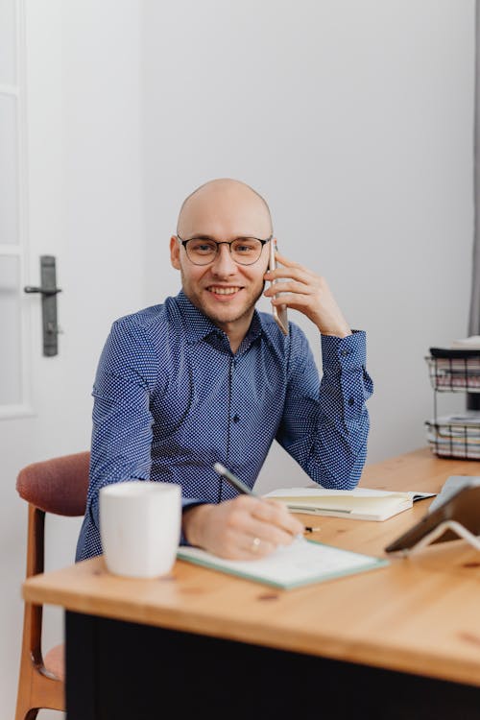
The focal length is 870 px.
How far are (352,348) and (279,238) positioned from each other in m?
1.25

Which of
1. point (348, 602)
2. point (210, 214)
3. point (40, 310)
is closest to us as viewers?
point (348, 602)

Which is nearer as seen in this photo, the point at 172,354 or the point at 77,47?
the point at 172,354

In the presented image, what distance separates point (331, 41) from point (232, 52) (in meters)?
0.35

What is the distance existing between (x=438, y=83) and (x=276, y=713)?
6.89 ft

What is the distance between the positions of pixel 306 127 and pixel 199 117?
394mm

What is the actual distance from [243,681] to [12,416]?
62.7 inches

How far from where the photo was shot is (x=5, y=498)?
2.35m

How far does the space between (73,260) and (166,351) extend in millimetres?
1145

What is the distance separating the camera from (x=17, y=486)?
1801 mm

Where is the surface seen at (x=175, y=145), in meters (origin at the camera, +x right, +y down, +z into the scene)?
(-0.22, -0.72, 2.93)

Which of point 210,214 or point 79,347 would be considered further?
point 79,347

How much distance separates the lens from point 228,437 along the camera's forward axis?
162cm

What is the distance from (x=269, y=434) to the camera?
1.71 metres

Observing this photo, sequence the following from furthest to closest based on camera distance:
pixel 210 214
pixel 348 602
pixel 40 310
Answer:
pixel 40 310
pixel 210 214
pixel 348 602

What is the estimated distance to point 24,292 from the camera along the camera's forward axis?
7.84 feet

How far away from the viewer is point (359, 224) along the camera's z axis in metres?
2.67

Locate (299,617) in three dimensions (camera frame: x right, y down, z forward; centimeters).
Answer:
(6, 25, 82)

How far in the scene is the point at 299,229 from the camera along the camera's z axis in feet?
9.06

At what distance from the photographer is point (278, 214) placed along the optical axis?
2.79 metres

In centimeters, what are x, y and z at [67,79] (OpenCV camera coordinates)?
(-52, -84, 259)

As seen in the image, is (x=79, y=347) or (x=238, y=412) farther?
(x=79, y=347)

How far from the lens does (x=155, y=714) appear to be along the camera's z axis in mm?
956
